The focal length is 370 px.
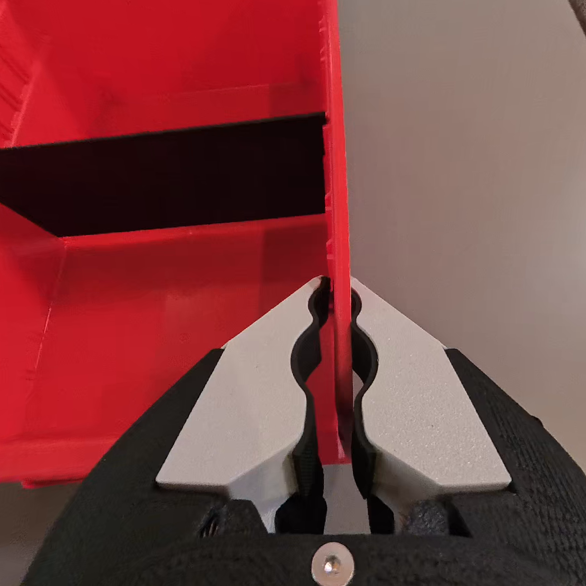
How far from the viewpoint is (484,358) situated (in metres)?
0.197

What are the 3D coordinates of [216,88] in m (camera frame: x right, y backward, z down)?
(-0.056, -0.306, -0.159)

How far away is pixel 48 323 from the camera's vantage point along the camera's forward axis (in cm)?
24.7

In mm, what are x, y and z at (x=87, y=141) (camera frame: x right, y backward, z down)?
(-93, -188, -70)

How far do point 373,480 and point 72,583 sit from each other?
0.050m

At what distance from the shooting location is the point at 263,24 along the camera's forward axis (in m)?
0.264

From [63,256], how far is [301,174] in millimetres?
174

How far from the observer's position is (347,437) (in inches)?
4.48

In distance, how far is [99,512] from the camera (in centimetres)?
6.3

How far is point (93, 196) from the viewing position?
22.3cm

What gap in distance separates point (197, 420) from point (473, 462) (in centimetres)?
5.6

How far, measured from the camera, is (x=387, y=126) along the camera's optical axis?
0.900 ft

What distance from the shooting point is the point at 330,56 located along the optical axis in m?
0.160

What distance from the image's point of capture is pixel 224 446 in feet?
0.236

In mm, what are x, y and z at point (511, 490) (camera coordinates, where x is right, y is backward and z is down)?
(38, -57, 34)
